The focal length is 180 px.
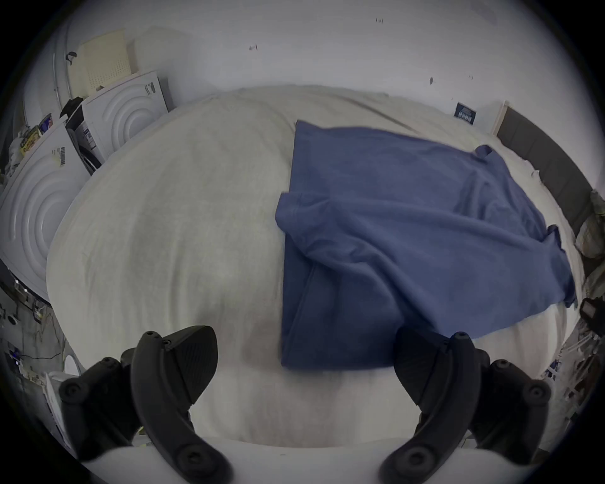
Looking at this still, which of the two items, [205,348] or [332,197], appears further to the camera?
[332,197]

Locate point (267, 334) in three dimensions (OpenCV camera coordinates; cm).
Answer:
(-2.3, 6.1, 10.7)

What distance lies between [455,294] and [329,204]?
14.1 centimetres

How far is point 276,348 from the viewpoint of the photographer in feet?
0.34

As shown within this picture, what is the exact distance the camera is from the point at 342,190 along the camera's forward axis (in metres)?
0.18

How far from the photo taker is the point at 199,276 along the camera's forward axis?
129 millimetres

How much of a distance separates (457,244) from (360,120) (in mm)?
307

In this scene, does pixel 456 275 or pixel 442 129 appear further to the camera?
pixel 442 129

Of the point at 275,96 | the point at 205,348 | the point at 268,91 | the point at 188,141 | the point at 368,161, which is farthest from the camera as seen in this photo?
the point at 268,91

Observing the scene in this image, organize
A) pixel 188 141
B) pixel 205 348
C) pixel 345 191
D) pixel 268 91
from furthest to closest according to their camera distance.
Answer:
pixel 268 91 → pixel 188 141 → pixel 345 191 → pixel 205 348

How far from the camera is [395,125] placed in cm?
30.5

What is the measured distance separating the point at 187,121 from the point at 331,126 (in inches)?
17.12

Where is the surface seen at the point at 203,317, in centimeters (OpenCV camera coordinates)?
(-7.3, 5.5, 11.2)

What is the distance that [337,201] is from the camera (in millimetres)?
163

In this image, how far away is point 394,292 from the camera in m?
0.11

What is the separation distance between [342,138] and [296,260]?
218mm

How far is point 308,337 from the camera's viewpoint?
0.344 ft

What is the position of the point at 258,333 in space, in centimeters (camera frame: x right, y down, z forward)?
(-2.9, 6.1, 10.8)

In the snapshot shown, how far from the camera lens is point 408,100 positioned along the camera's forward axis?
61.3cm

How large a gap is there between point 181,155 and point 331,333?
13.57 inches

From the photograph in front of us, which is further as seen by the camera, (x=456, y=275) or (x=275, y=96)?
(x=275, y=96)

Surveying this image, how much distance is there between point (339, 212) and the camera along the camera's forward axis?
0.513 ft

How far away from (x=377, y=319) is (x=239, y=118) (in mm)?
433
